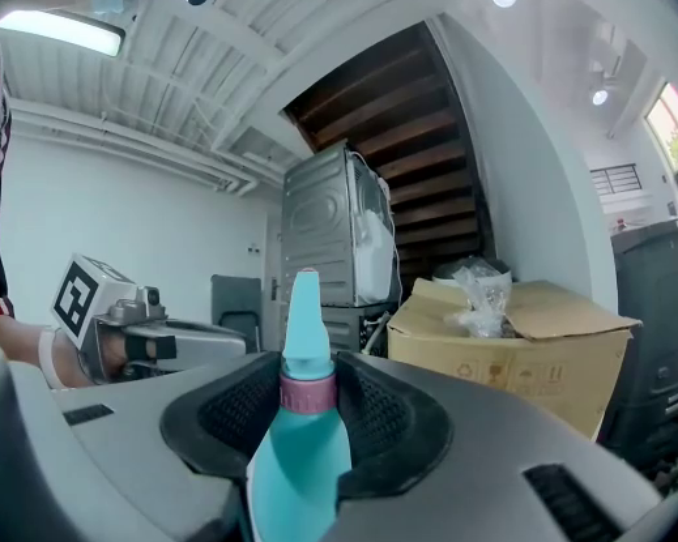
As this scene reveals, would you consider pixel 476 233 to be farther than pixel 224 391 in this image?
Yes

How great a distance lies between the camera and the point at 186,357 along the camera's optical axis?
0.126 metres

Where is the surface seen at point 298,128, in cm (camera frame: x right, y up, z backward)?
(-33.3, 124.8, -144.8)

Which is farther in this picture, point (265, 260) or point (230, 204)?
point (265, 260)

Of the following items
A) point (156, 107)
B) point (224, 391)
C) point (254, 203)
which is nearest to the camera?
point (224, 391)

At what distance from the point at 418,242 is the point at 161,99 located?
308.8 centimetres

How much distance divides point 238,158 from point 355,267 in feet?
5.962

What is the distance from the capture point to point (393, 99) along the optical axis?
1181mm

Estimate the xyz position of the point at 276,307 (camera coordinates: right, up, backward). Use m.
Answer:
(-0.858, -0.517, -2.629)

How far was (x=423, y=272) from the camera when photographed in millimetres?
2393

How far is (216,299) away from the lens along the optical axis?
1.832 metres

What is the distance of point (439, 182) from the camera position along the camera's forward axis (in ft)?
5.477

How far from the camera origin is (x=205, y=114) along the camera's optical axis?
4.254ft

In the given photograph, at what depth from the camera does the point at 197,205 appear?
74.17 inches

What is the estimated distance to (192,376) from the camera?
6.3 centimetres

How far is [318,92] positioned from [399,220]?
151.4 centimetres

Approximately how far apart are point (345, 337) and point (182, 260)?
76.26 inches
